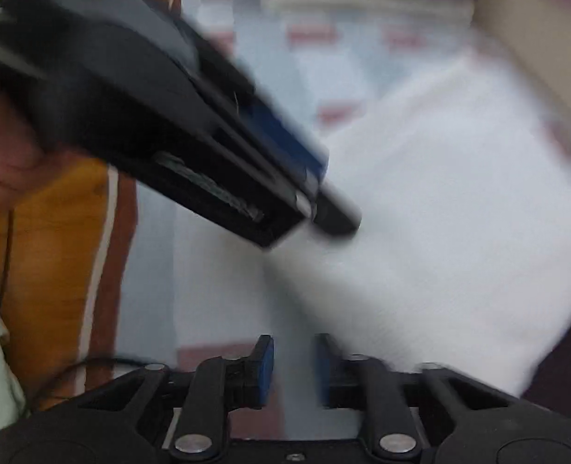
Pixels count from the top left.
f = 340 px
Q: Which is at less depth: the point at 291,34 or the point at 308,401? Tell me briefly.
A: the point at 308,401
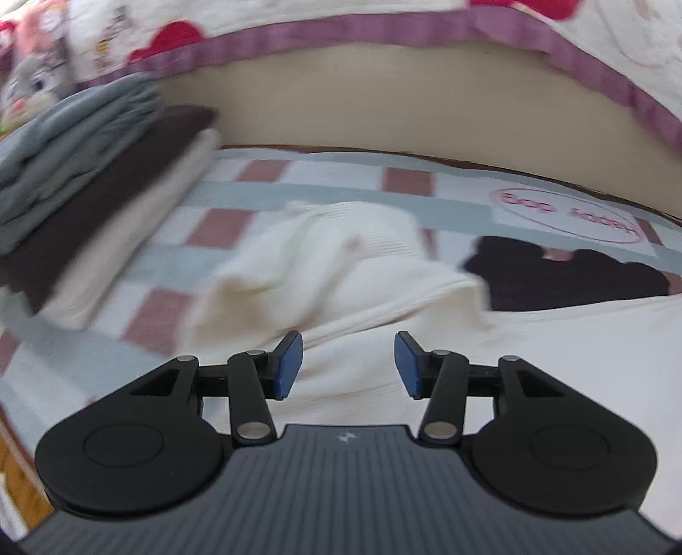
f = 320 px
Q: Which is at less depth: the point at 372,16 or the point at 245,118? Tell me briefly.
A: the point at 372,16
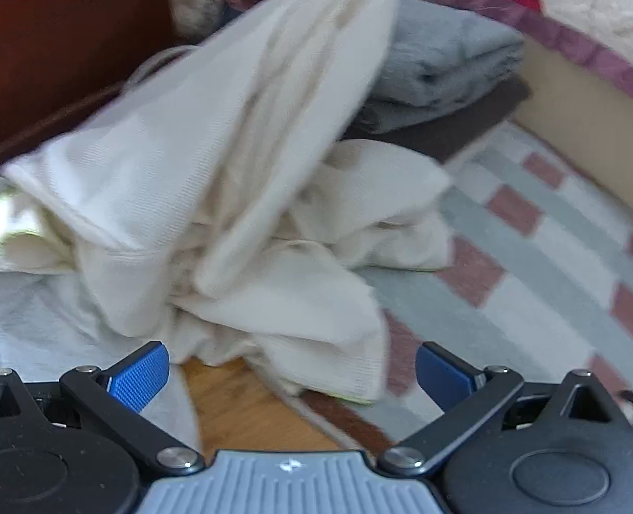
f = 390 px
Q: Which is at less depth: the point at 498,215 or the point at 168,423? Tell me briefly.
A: the point at 168,423
